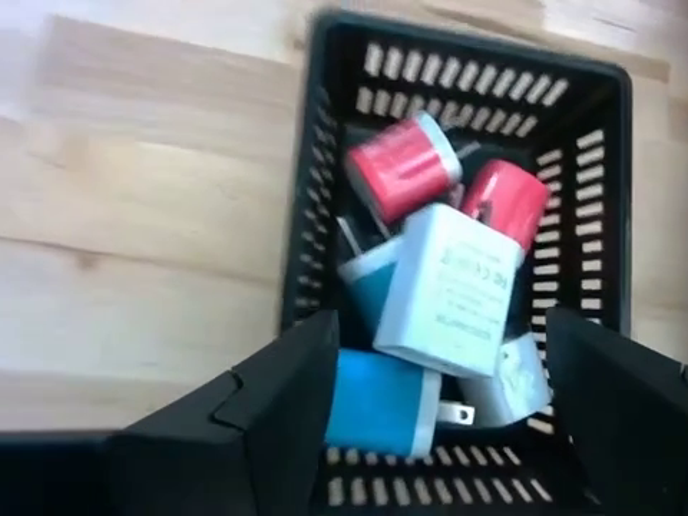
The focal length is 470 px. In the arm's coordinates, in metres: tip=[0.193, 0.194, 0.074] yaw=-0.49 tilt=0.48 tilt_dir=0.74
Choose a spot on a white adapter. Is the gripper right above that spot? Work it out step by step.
White adapter: at (446, 303)
Where the gripper would land: (423, 326)
Error right in the image ≈ 0.007 m
Error up in the image ≈ 0.007 m
Image right, in the arm's axes = (cos(yaw), sin(yaw)) = (cos(-0.49), sin(-0.49)) = (0.882, -0.471)
Image up, in the arm's axes = (-sin(yaw), cos(yaw)) = (0.471, 0.882)
Move = error right × image right + error up × image up = 0.007 × (0.882, -0.471) + 0.007 × (0.471, 0.882) = (0.009, 0.003) m
Target = tip + move = (0.193, 0.194) + (0.009, 0.003) = (0.202, 0.197) m
Length of the move = √(0.009² + 0.003²) = 0.009 m
Lined up (within 0.02 m)? 0.009 < 0.02, so yes
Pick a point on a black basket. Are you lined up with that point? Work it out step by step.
Black basket: at (535, 102)
Where the gripper would land: (423, 326)
Error right in the image ≈ 0.048 m
Error up in the image ≈ 0.084 m
Image right, in the arm's axes = (cos(yaw), sin(yaw)) = (cos(-0.49), sin(-0.49)) = (0.882, -0.471)
Image up, in the arm's axes = (-sin(yaw), cos(yaw)) = (0.471, 0.882)
Move = error right × image right + error up × image up = 0.048 × (0.882, -0.471) + 0.084 × (0.471, 0.882) = (0.082, 0.051) m
Target = tip + move = (0.193, 0.194) + (0.082, 0.051) = (0.275, 0.245) m
Length of the move = √(0.082² + 0.051²) = 0.097 m
Lined up (within 0.02 m)? 0.097 ≥ 0.02, so no
